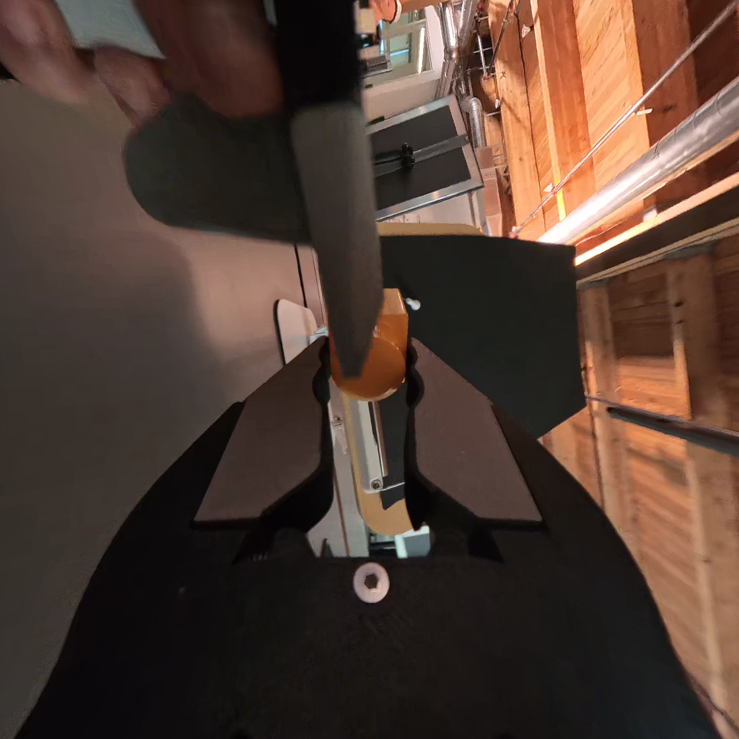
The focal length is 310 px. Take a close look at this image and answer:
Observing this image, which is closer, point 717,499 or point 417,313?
point 417,313

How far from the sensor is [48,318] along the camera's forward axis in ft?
0.403

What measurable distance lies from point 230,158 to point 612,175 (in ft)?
15.206

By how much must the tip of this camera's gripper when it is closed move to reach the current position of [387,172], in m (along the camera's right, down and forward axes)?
(0.043, -0.468, 0.606)

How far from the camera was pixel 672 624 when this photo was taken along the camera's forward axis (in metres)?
3.471

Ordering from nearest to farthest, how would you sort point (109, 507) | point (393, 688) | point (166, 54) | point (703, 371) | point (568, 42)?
1. point (393, 688)
2. point (166, 54)
3. point (109, 507)
4. point (703, 371)
5. point (568, 42)

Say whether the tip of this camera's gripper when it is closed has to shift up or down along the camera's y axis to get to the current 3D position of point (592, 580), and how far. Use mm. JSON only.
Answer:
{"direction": "down", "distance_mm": 51}

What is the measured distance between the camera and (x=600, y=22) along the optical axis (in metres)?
3.204

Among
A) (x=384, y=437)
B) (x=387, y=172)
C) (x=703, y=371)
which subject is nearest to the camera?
(x=384, y=437)

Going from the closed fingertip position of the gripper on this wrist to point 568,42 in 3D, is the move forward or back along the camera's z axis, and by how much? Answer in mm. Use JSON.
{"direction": "forward", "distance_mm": 3424}

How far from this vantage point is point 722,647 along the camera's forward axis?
2.686m

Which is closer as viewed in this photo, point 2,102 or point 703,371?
point 2,102

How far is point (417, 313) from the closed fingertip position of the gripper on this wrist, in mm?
210

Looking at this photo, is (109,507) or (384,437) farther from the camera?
(384,437)

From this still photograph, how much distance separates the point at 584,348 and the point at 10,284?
5324mm

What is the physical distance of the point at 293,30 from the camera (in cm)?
5.6

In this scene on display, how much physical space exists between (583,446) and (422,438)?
5836 mm

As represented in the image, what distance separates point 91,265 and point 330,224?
14.2 cm

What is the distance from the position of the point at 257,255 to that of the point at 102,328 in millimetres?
218

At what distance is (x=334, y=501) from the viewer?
0.480 metres

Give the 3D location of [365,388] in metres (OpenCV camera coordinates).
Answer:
(-0.001, 0.007, 0.111)

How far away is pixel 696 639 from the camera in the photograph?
318.4cm

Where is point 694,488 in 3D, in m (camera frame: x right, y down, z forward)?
(2.762, 1.013, 2.638)

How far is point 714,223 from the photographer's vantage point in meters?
1.921

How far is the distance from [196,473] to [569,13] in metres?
5.867

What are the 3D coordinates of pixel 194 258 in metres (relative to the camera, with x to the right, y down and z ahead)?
(-0.126, -0.080, 0.224)

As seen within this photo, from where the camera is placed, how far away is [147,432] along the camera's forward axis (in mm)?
160
